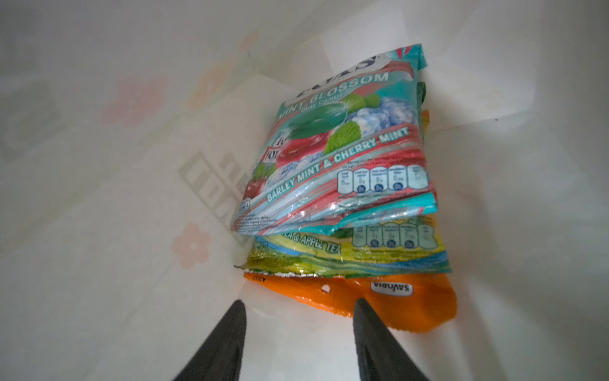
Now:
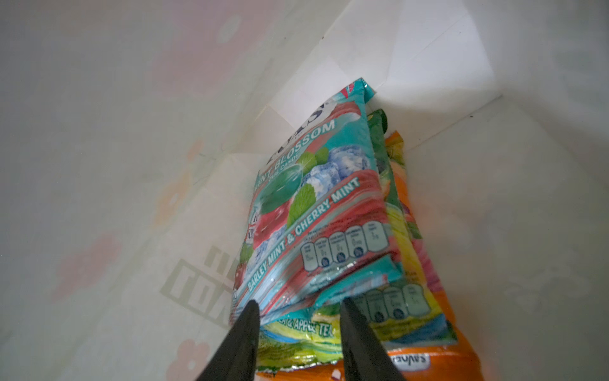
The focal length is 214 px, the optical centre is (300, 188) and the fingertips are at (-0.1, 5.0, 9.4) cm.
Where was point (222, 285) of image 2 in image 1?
[230, 191]
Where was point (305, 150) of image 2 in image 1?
[352, 91]
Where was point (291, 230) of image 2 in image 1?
[328, 157]
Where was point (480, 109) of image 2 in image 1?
[507, 115]
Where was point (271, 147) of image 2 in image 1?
[303, 83]
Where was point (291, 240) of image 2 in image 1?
[328, 164]
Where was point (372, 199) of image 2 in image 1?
[417, 149]
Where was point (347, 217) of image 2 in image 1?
[393, 156]
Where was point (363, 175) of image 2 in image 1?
[412, 128]
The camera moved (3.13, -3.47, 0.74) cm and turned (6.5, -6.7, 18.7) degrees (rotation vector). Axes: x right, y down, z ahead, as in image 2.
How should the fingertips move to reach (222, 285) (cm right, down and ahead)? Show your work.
Same point in image 1: (230, 191)
Lens distortion: small, but non-square pixels can throw off triangulation
Depth ≈ 16.7 cm
Right of the camera ≈ -6.1 cm
Down from the camera ≈ 7.1 cm
From the fingertips = (right, down, depth) - fingertips = (-6.1, 7.1, 16.7) - (-0.1, 5.0, 9.4) = (-6.0, 2.1, 7.3) cm
Would closing now pinch that exact spot? no
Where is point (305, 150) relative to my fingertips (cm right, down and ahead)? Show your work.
Same point in image 1: (352, 91)
Lens distortion: small
Corrected for the turn = (352, 91) rotated by (-6.5, 6.7, -18.7) degrees = (346, 101)
Disparity in y = 101 - 150 = -49 px
Pixels from centre = 101 - 188 = -87 px
Depth = (focal length × move down - pixels from centre × move ahead) / disparity = (214 × (-3.47) - (-87) × 0.74) / (-49) = (-742.58 - (-64.38)) / (-49) = -678.2 / (-49) = 13.8 cm
Right of the camera = (x - centre x) × depth / focal length = (305 - 300) × 13.8 / 214 = 0.3 cm
Down from the camera = (y - centre y) × depth / focal length = (150 - 188) × 13.8 / 214 = -2.5 cm
From the fingertips = (right, down, depth) - fingertips = (0.3, -2.5, 13.8) - (-0.1, 5.0, 9.4) = (0.4, -7.5, 4.4) cm
Would closing now pinch that exact spot? no
